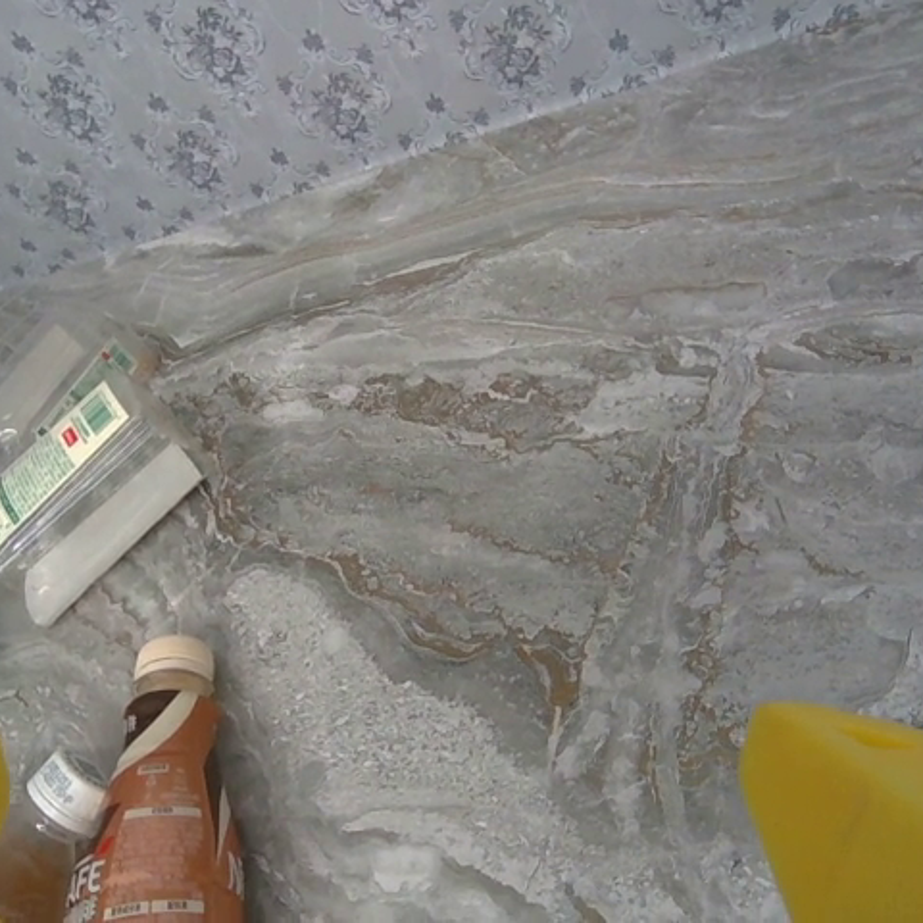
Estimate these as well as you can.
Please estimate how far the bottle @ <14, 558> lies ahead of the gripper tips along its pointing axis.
22.2 centimeters.
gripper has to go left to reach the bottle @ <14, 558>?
Yes.
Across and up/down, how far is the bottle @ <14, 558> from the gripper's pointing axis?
16.1 centimeters to the left / 11.4 centimeters down.
